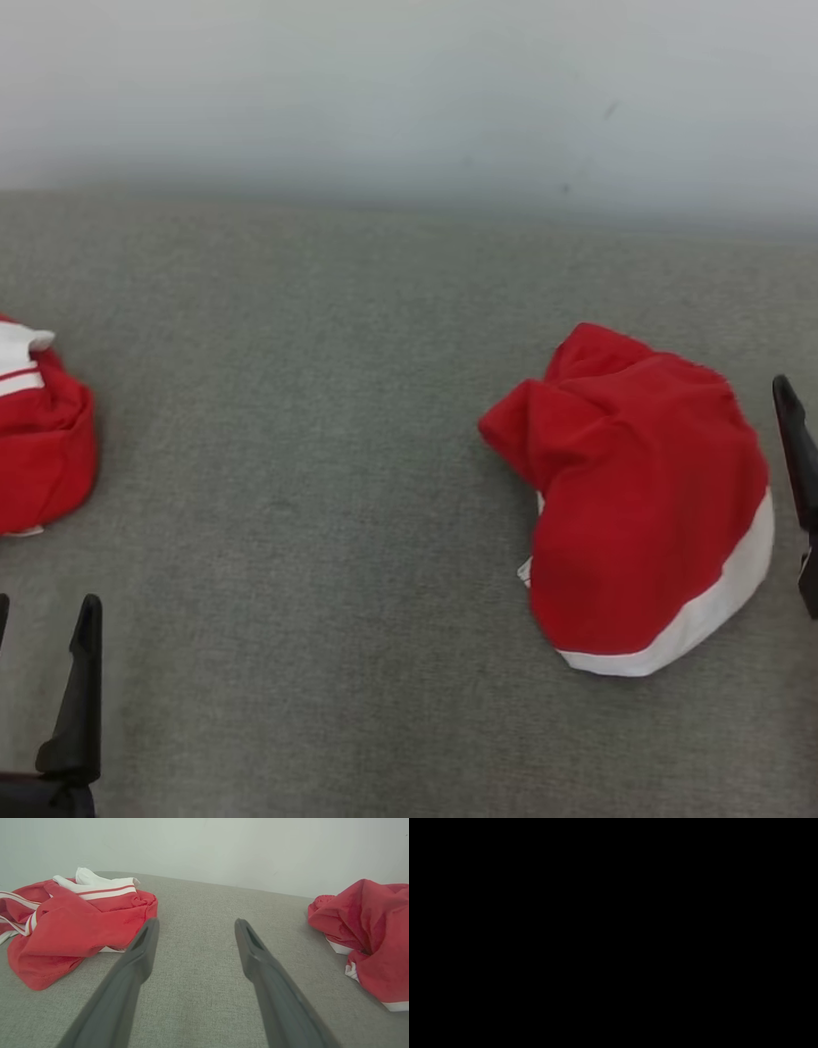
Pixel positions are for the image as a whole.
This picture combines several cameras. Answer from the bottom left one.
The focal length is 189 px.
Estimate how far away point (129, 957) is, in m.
0.079
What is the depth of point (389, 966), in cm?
21.4
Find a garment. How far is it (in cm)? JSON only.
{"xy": [385, 938], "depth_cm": 21.6}
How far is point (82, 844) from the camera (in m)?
0.610
